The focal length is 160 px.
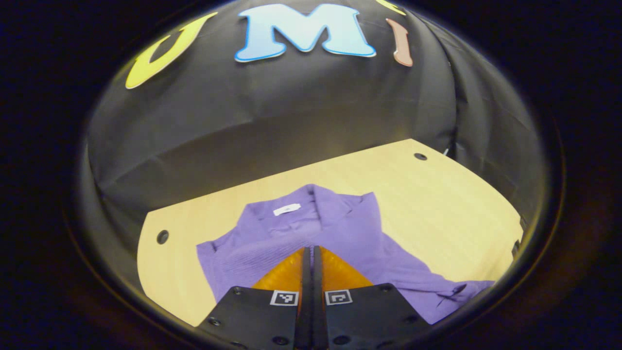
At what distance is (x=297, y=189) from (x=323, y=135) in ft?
0.64

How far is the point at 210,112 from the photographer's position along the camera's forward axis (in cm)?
28.0

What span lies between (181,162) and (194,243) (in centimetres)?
26.6

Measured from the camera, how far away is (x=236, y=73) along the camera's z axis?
0.24 meters

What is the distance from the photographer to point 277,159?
44.1 centimetres

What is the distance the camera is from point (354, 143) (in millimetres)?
500

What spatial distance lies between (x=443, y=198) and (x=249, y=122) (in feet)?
1.75

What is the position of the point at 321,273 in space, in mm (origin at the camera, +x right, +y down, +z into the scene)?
(8, 75, 91)

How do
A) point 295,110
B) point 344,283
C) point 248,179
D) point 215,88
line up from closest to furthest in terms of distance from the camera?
point 344,283, point 215,88, point 295,110, point 248,179

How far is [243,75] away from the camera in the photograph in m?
0.25

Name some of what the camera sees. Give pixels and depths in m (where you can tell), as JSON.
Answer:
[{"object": "wooden bench", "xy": [437, 203], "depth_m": 0.276}, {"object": "purple garment", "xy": [340, 228]}]

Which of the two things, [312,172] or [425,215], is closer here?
[425,215]

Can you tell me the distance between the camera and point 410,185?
0.34 metres

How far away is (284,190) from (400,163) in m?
0.37

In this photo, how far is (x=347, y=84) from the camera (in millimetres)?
353

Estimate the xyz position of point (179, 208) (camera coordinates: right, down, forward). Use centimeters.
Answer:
(-39.0, 9.9, 33.3)

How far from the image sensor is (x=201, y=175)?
383 millimetres

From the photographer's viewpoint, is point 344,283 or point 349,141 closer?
point 344,283
